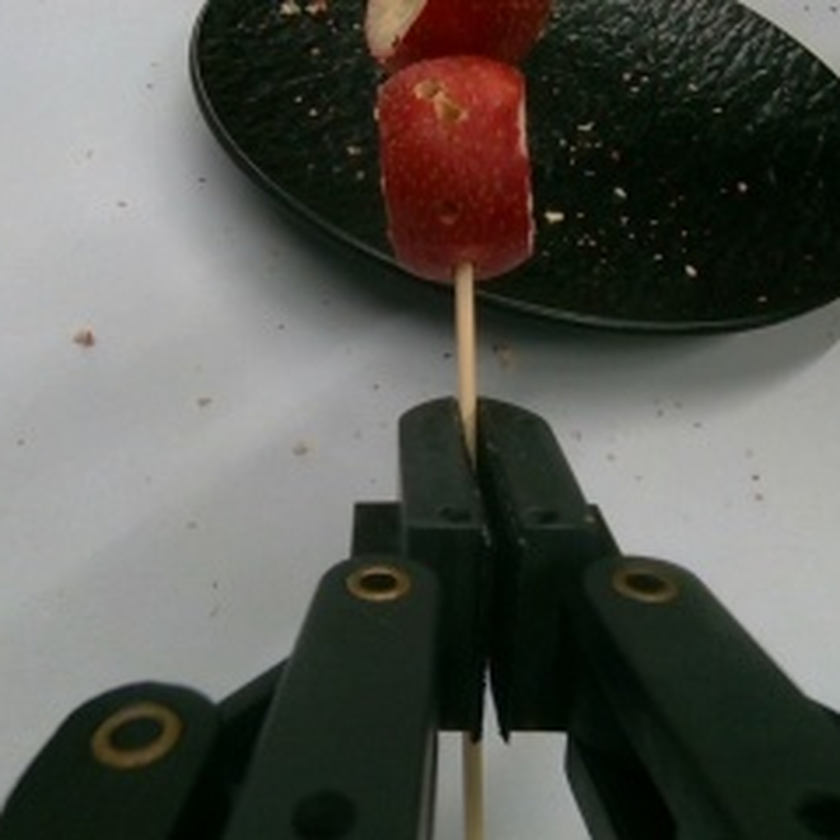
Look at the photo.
the red fruit chunk at x=453, y=134 span across: 0.7 in
camera range to the red fruit chunk at x=453, y=134: 3.7 in
estimated depth of the black plate: 8.8 in
